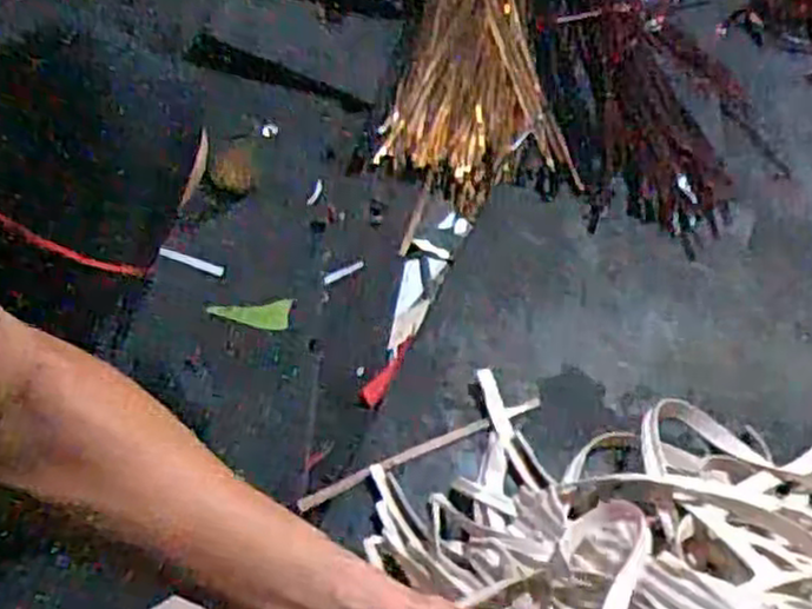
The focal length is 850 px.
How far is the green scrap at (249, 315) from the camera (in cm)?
79.3
